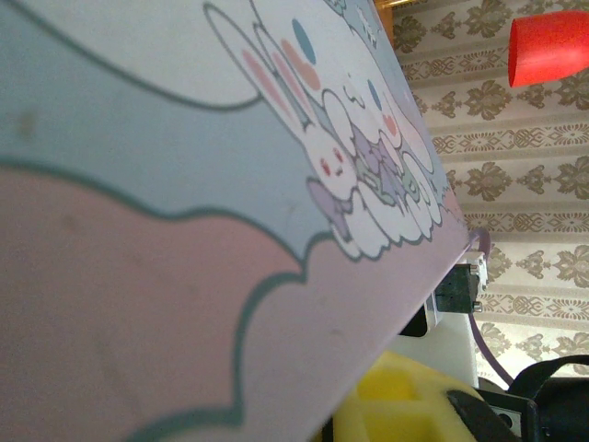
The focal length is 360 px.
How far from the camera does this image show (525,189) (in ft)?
1.940

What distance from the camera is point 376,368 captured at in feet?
0.230

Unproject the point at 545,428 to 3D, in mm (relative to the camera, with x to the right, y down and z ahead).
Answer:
(134, 112, 192)

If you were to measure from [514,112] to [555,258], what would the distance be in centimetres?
24.8

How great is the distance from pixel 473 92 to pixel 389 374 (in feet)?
2.207

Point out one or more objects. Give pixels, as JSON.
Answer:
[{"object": "tin", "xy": [184, 184]}]

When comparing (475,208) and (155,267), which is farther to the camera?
(475,208)

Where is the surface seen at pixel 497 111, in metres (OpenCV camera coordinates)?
(0.341, -0.187, 0.606)

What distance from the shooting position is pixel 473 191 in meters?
0.625

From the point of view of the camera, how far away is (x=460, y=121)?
2.074 ft

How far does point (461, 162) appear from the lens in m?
0.633

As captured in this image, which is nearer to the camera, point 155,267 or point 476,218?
point 155,267

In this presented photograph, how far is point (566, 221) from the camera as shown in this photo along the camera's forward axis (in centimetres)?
56.7

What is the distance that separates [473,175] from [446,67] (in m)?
0.200

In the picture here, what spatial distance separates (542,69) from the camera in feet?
1.418

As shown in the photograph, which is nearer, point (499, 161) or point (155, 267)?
point (155, 267)

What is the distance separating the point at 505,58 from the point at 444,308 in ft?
1.970

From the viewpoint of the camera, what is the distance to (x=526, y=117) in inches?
23.14
